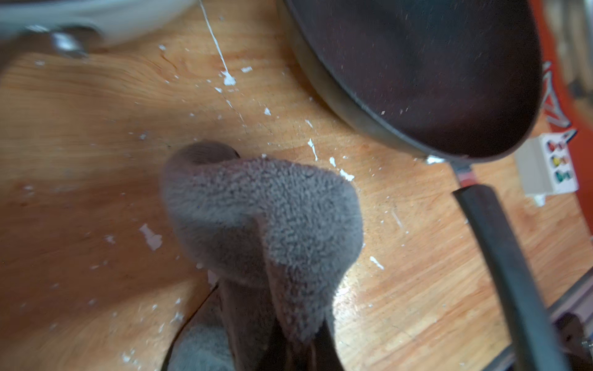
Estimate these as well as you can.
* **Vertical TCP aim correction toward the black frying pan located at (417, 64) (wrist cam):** up
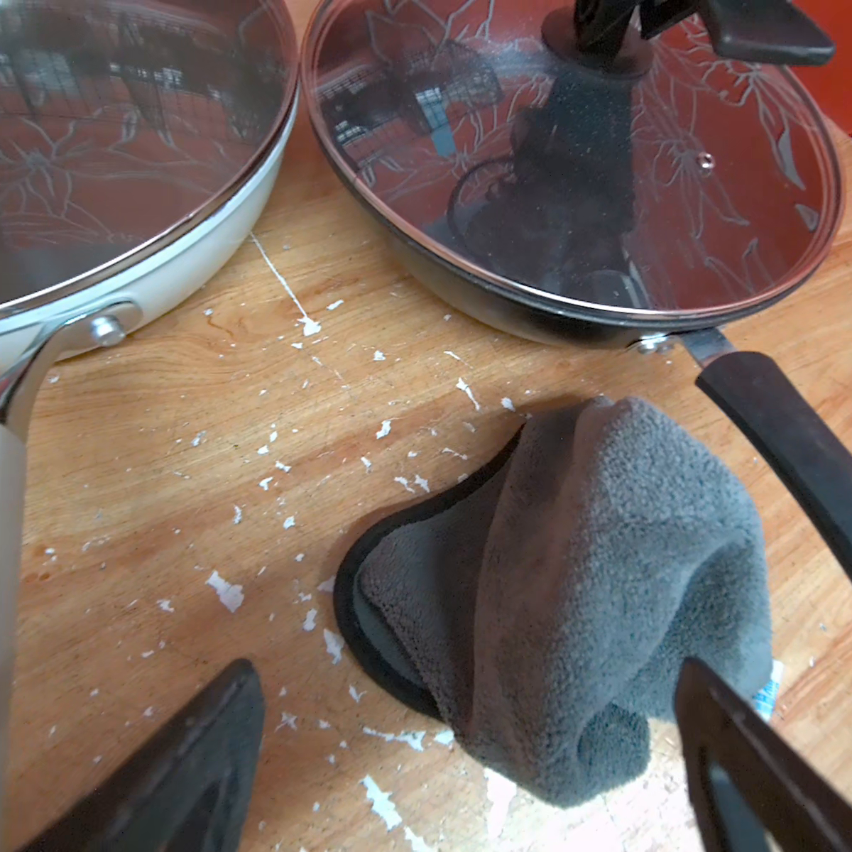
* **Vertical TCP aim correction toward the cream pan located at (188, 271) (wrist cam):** up
